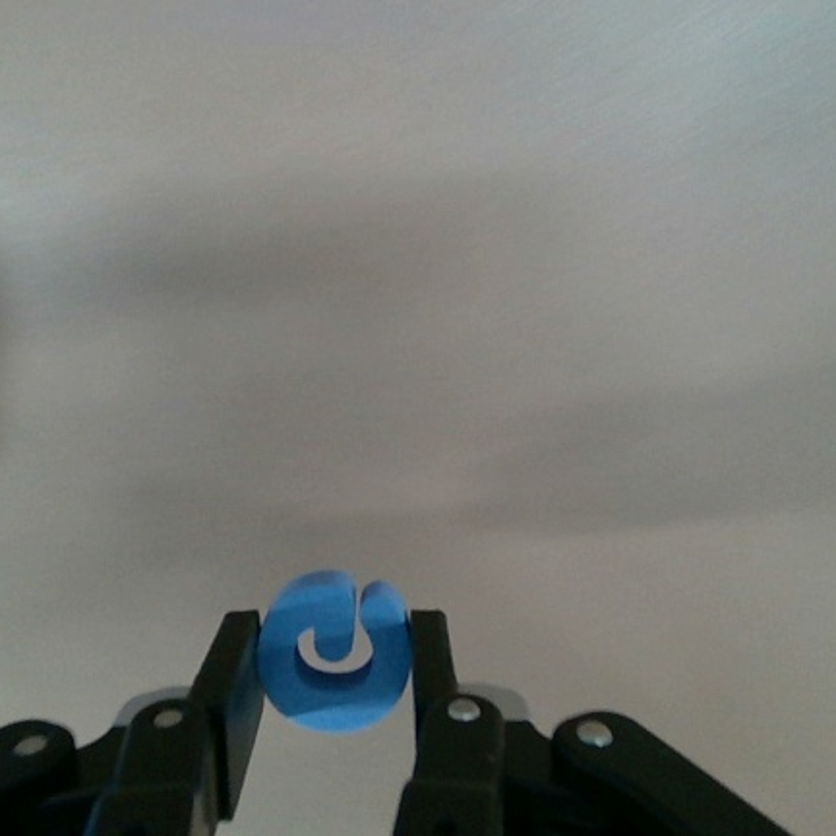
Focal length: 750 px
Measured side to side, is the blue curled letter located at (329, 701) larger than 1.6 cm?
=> Yes.
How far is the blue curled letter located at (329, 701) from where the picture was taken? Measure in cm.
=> 14.2 cm.
